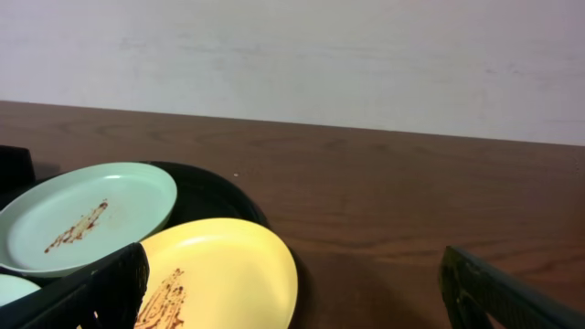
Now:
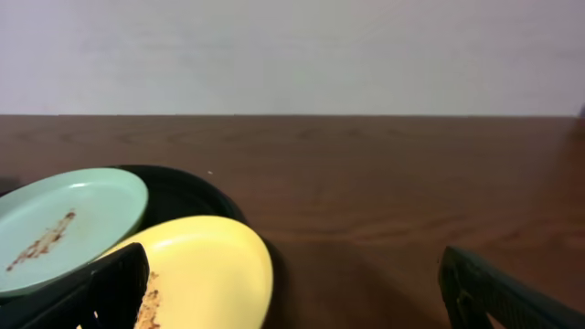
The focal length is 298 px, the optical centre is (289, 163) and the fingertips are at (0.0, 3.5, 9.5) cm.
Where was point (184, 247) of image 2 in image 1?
[208, 247]
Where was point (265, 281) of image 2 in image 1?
[289, 289]
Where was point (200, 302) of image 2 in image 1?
[222, 303]
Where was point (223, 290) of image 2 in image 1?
[245, 293]
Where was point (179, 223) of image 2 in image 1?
[204, 224]
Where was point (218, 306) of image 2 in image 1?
[239, 309]
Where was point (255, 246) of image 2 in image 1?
[278, 253]
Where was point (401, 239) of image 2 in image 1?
[425, 260]
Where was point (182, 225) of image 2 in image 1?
[207, 226]
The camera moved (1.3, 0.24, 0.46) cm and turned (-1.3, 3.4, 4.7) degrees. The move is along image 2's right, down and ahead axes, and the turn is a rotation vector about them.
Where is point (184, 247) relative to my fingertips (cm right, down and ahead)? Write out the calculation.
Same point in image 1: (208, 247)
Lens distortion: small, but there's too little parallax to triangulate reliably
Depth ~ 29.9 cm
Right of the camera ~ -10.7 cm
Down from the camera ~ 8.5 cm
From the fingertips = (right, down, depth) - fingertips = (-10.7, 8.5, 29.9) - (0.0, 3.5, 9.5) = (-10.7, 5.0, 20.4) cm
Between the fingers? no
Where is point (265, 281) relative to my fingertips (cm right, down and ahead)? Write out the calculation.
Same point in image 1: (289, 289)
Lens distortion: small
Without the rotation = (289, 289) rotated by (1.3, -3.4, -4.7) degrees = (281, 282)
Disparity in x = 281 - 265 = 16 px
Pixels from centre = 281 - 289 = -8 px
Depth = (focal length * move right - pixels from centre * move ahead) / disparity = (298 * 1.3 - (-8) * 0.46) / 16 = (387.4 - (-3.68)) / 16 = 391.08 / 16 = 24.4 cm
Right of the camera = (x - centre x) * depth / focal length = (265 - 289) * 24.4 / 298 = -2.0 cm
Down from the camera = (y - centre y) * depth / focal length = (281 - 163) * 24.4 / 298 = 9.7 cm
From the fingertips = (right, down, depth) - fingertips = (-2.0, 9.7, 24.4) - (0.0, 3.5, 9.5) = (-2.0, 6.2, 14.9) cm
Between the fingers? no
